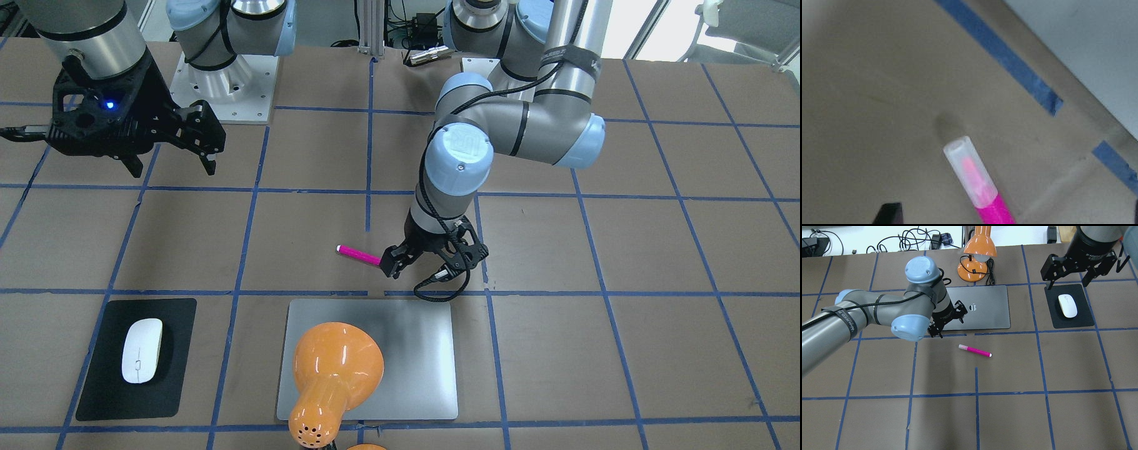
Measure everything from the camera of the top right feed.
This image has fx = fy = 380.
Operator question: is the pen at 989,206 on the right of the gripper? Answer: No
If the hand keeps moving straight where it points, how far until the fingertips are level with the pen at 989,206? Use mm. Digits only. Answer: 42
